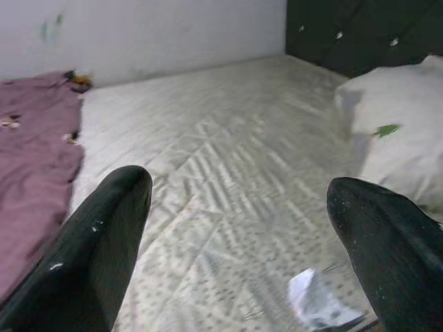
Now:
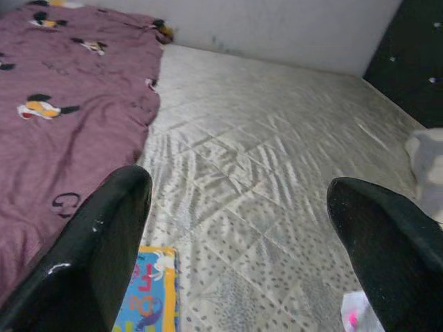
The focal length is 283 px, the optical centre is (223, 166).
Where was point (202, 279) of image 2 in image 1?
[143, 323]
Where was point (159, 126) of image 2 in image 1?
[86, 176]
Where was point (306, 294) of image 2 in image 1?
[253, 295]
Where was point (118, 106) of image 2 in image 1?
[37, 174]
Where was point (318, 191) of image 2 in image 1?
[254, 181]
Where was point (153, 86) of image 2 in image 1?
[74, 139]
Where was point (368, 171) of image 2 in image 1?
[303, 143]
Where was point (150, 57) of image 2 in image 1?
[68, 111]
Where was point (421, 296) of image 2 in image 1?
on the gripper
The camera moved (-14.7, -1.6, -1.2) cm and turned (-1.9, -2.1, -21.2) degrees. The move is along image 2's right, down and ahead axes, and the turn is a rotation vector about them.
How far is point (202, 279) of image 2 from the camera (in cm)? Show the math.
Match in image 1: (143, 323)
Lens distortion: small
Corrected for the turn = (143, 323) rotated by (1.9, 2.1, 21.2) degrees = (107, 273)
Disparity in x = 107 - 202 = -95 px
Pixels from centre = 107 - 223 = -116 px
Depth = (focal length * move right - pixels from centre * move ahead) / disparity = (283 * (-14.7) - (-116) * (-1.2)) / (-95) = (-4160.1 - 139.2) / (-95) = -4299.3 / (-95) = 45.3 cm
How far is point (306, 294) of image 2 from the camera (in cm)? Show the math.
Match in image 1: (253, 295)
Lens distortion: small
Corrected for the turn = (253, 295) rotated by (1.9, 2.1, 21.2) degrees = (216, 288)
Disparity in x = 216 - 306 = -90 px
Pixels from centre = 216 - 223 = -7 px
Depth = (focal length * move right - pixels from centre * move ahead) / disparity = (283 * (-14.7) - (-7) * (-1.2)) / (-90) = (-4160.1 - 8.4) / (-90) = -4168.5 / (-90) = 46.3 cm
